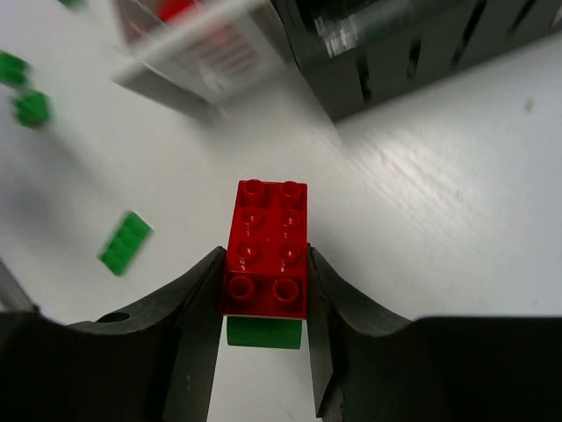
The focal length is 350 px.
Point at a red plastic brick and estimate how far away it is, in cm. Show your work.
Position in the image: (264, 283)
Edges: (227, 248), (306, 250)
Apparent span = √((306 - 227)² + (250 - 248)²) = 79 px
Actual span ≈ 3.1 cm
Depth = focal length · actual span / apparent span = 350 · 3.1 / 79 = 13.7 cm
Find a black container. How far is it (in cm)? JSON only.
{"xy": [363, 53], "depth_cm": 18.1}
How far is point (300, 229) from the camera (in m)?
0.144
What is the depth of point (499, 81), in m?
0.264
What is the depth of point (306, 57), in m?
0.176
